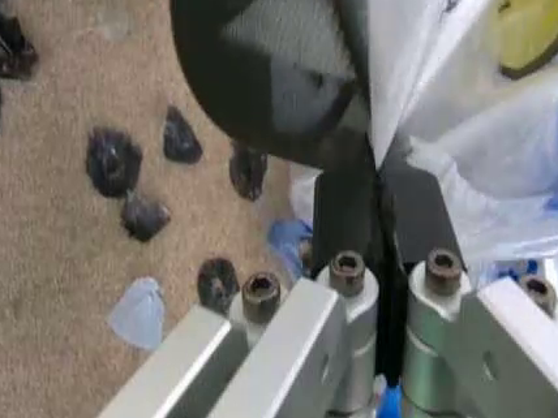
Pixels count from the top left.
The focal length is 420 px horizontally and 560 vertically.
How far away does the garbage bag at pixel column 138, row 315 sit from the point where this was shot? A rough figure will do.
17 inches

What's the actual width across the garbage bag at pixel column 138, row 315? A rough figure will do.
2 inches

